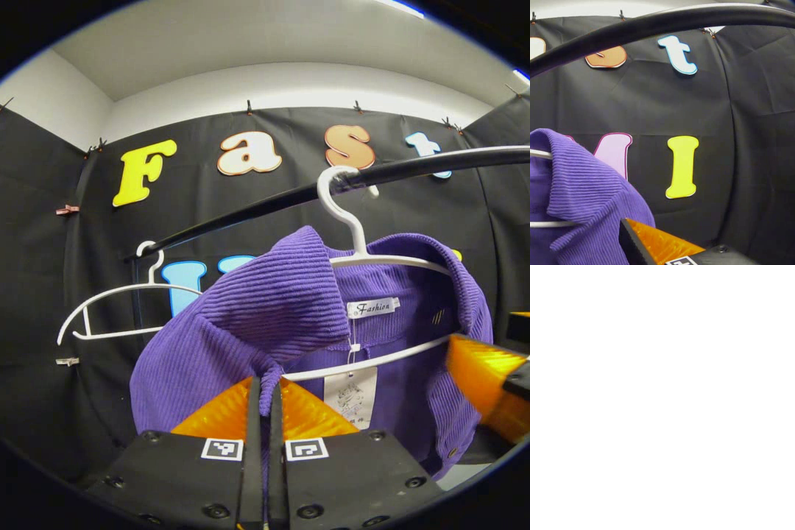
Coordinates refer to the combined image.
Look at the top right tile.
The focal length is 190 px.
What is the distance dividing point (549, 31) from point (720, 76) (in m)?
0.932

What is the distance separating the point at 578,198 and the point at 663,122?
620mm

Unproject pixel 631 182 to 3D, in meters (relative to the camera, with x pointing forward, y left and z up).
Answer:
(0.650, 0.103, -0.202)

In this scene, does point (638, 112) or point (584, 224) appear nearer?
point (584, 224)

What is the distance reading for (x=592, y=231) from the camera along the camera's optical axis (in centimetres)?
16.0

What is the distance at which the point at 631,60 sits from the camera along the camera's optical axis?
2.575 feet

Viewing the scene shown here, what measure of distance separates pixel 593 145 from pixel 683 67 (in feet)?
2.030

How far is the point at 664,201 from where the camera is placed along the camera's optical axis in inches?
27.27

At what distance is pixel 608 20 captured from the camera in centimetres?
81.6

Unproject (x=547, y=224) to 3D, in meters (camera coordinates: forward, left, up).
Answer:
(0.142, 0.106, -0.111)

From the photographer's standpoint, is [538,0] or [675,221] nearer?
[675,221]

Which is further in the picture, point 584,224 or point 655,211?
point 655,211

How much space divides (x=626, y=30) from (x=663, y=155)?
64.4 centimetres

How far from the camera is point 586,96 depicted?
66.0 cm

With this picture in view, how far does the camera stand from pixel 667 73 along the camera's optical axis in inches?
33.01

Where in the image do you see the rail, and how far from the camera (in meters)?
(641, 28), 0.101 meters

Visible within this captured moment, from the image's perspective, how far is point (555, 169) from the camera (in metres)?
0.145

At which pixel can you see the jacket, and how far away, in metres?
(583,197), 0.158 metres

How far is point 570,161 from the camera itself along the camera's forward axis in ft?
0.526
